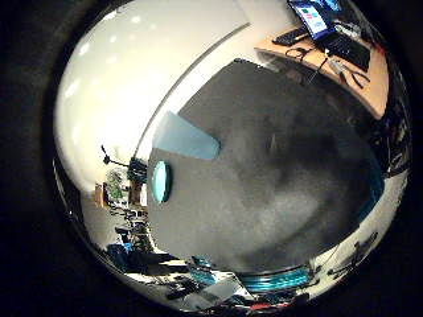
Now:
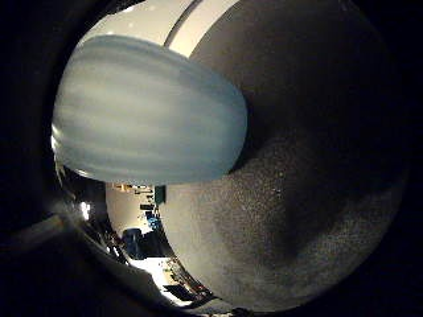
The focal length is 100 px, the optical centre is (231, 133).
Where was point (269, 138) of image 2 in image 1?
[221, 150]
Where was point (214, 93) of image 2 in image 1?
[212, 143]
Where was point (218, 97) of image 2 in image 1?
[213, 143]
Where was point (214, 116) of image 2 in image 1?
[212, 146]
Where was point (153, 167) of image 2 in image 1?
[205, 152]
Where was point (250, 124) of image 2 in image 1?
[218, 148]
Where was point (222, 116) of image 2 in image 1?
[213, 146]
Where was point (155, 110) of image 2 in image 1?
[207, 145]
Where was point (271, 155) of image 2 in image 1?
[222, 153]
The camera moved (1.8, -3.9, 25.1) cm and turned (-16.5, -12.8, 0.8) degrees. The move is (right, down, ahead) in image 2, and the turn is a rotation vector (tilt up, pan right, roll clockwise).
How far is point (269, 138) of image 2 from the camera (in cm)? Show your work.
Same point in image 1: (221, 150)
Lens distortion: small
Without the rotation = (221, 150) rotated by (16.5, 12.8, -0.8) degrees = (244, 121)
Shift in x = 244 - 269 = -25 px
Pixels from centre = 244 - 231 = 13 px
Depth = (focal length * move right - pixels from centre * move ahead) / shift = (100 * 1.8 - 13 * 25.1) / (-25) = (180 - 326.3) / (-25) = -146.3 / (-25) = 5.9 cm
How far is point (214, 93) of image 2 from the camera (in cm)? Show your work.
Same point in image 1: (212, 143)
Lens distortion: small
Without the rotation = (212, 143) rotated by (16.5, 12.8, -0.8) degrees = (235, 114)
Shift in x = 235 - 214 = 21 px
Pixels from centre = 235 - 231 = 4 px
Depth = (focal length * move right - pixels from centre * move ahead) / shift = (100 * 1.8 - 4 * 25.1) / 21 = (180 - 100.4) / 21 = 79.6 / 21 = 3.8 cm
